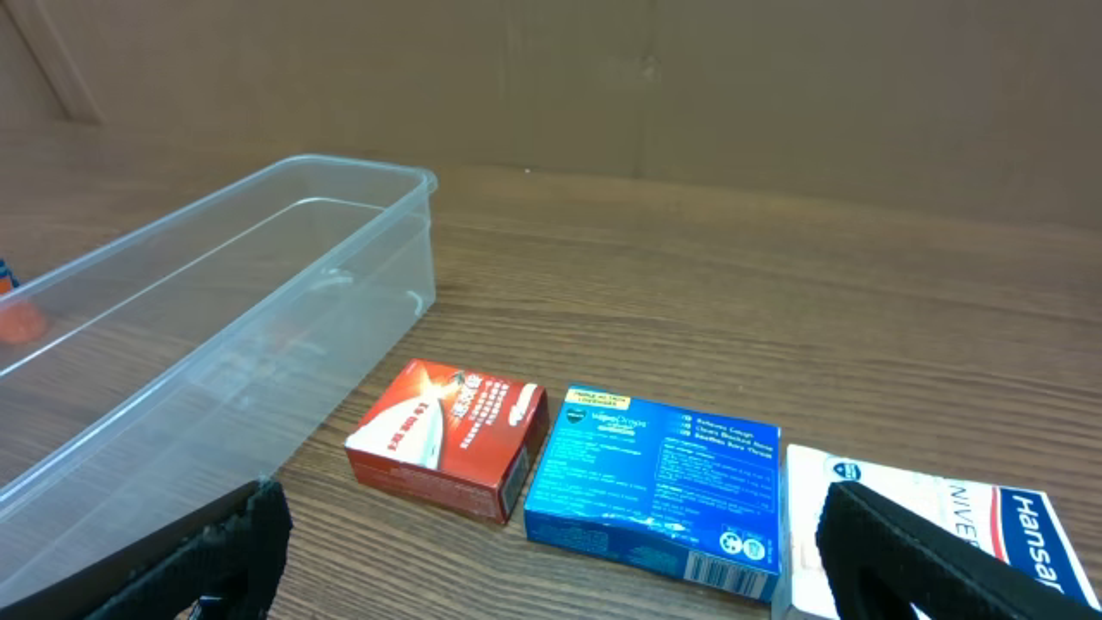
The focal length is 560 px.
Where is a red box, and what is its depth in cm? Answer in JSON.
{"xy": [441, 446], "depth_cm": 27.9}
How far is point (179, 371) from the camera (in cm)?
22.5
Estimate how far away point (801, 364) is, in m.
0.37
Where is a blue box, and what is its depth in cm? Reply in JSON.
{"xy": [656, 493], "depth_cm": 25.3}
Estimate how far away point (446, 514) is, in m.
0.28
